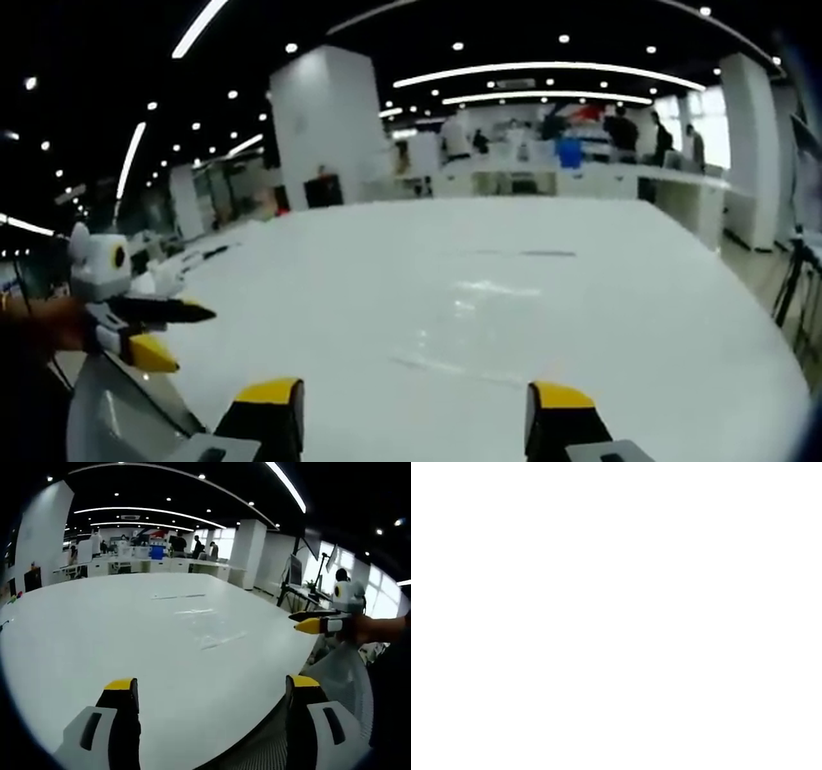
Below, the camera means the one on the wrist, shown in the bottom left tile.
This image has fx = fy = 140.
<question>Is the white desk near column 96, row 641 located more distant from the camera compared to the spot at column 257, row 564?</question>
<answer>No</answer>
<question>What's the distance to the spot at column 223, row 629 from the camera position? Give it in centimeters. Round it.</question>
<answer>45 centimeters</answer>
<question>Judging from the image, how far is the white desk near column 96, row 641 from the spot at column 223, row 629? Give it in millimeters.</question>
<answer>389 millimeters</answer>
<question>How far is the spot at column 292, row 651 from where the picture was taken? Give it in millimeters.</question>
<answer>390 millimeters</answer>
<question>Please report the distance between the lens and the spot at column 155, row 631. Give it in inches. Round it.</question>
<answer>14 inches</answer>
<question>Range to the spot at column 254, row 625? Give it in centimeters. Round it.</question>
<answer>52 centimeters</answer>
